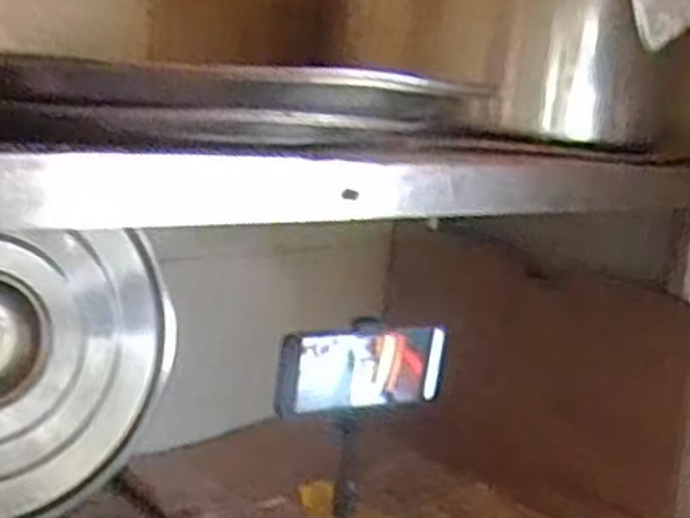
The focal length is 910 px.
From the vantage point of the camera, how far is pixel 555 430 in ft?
4.272

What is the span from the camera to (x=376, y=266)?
1.423m

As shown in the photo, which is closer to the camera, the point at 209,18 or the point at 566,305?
the point at 209,18

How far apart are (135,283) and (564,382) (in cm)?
63.0

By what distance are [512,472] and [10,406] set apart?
714 mm

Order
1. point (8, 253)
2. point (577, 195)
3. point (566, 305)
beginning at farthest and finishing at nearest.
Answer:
point (566, 305)
point (8, 253)
point (577, 195)

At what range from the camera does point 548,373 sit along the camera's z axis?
4.310 feet

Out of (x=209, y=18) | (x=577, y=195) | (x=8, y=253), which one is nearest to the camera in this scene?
(x=577, y=195)

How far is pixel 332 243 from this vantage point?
137.6 cm

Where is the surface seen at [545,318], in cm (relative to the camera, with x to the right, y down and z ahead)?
(29.1, 8.6, 132.4)

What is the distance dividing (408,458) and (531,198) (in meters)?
0.664

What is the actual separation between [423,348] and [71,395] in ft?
1.391

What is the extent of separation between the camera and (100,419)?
3.365 feet

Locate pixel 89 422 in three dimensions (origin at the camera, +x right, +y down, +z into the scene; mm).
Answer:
(-288, 184, 1021)

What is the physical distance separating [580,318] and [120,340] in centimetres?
64.3

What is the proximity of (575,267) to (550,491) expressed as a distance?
1.046 ft

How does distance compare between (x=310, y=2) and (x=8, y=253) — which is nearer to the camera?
(x=8, y=253)

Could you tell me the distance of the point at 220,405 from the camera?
1.356m

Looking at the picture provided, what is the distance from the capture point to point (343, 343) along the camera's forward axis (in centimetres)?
79.4

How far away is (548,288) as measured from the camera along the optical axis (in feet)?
4.335

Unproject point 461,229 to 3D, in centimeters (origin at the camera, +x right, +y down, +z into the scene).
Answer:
(17.9, -4.5, 139.2)

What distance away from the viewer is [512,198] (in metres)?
0.818

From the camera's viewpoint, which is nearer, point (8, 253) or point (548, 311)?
point (8, 253)
